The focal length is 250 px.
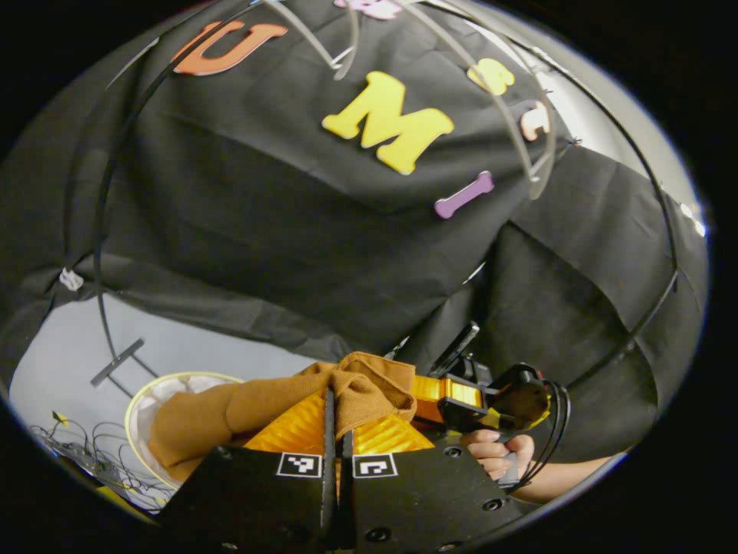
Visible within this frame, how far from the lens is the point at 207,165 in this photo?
0.495m

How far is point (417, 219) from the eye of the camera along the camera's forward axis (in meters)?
0.790

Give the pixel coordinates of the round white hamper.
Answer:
(147, 400)

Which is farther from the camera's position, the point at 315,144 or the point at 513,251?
the point at 513,251

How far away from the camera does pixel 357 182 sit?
0.670 meters

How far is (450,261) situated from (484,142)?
0.517m

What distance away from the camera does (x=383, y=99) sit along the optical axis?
1.621 ft

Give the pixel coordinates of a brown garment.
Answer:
(282, 403)

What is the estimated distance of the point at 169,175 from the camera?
0.464 metres

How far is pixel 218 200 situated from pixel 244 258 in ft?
0.827

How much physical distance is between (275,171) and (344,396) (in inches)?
25.94

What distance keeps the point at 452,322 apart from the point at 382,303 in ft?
1.070

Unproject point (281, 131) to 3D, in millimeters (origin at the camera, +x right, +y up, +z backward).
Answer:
(-212, 428, -502)

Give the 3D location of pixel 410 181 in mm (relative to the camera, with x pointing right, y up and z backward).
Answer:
(133, 330, -694)

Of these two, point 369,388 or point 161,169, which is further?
point 161,169

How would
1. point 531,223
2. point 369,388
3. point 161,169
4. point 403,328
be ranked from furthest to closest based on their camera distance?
point 403,328, point 531,223, point 161,169, point 369,388

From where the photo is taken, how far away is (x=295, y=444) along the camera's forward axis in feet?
0.252

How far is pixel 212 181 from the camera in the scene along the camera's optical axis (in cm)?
53.5

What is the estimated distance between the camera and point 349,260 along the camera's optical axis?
34.01 inches
